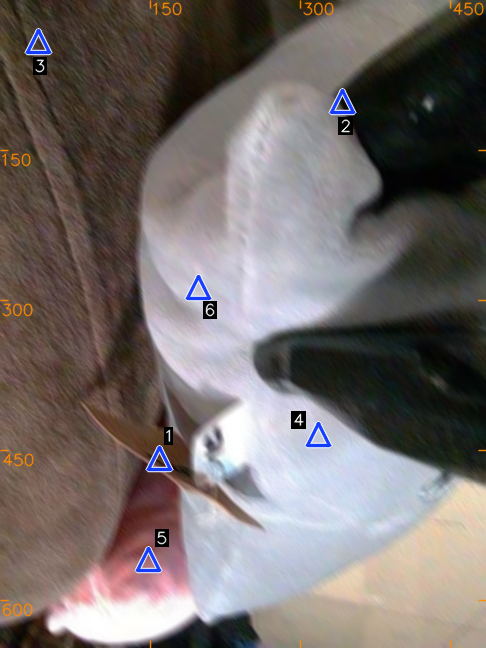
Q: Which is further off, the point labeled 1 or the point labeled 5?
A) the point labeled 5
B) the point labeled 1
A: A
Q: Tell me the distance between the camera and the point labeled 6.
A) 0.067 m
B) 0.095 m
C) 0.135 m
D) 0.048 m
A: B
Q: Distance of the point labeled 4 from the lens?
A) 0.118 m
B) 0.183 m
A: A
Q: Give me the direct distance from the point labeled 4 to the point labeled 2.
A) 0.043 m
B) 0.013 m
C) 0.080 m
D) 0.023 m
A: C
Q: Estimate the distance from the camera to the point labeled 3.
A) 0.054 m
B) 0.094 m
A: B
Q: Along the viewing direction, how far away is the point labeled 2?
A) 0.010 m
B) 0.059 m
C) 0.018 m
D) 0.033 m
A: B
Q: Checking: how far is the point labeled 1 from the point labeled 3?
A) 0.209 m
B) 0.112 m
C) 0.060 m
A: B
